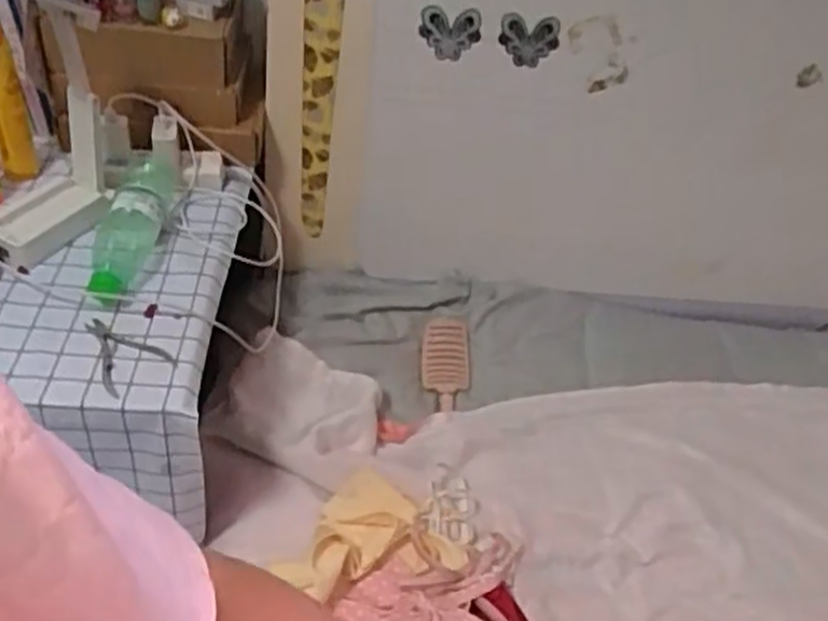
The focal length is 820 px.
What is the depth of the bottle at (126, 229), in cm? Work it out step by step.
Opposite edges: (165, 162), (94, 297)
True span parallel to the image plane ~ 18.1 cm
Span in pixels = sqrt((165 - 94)**2 + (297 - 162)**2) = 153 px
Depth = focal length * true span / span in pixels = 820 * 18.1 / 153 = 97.0 cm
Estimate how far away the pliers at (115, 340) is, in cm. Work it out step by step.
Opposite edges: (85, 324), (176, 364)
True span parallel to the image plane ~ 10.3 cm
Span in pixels = sqrt((176 - 85)**2 + (364 - 324)**2) = 99 px
Depth = focal length * true span / span in pixels = 820 * 10.3 / 99 = 85.3 cm
